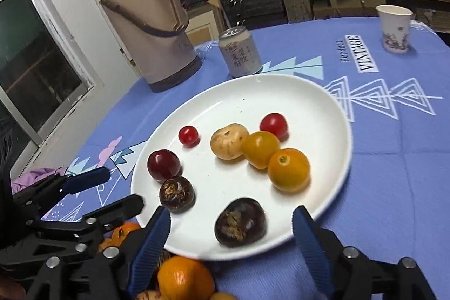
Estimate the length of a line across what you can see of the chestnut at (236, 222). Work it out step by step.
True span ≈ 4.2 cm
Edge pixels: (214, 227), (265, 217)
Span in the image = √((265 − 214)² + (227 − 217)²) = 52 px
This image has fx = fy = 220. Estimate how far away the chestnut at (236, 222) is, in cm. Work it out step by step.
Distance from the camera = focal length × true span / span in the image = 220 × 4.2 / 52 = 17.8 cm
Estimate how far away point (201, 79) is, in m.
0.46
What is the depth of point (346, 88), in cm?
26.8
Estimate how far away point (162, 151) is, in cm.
24.6
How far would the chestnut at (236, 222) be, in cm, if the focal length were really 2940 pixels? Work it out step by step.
Distance from the camera = focal length × true span / span in the image = 2940 × 4.2 / 52 = 237.5 cm
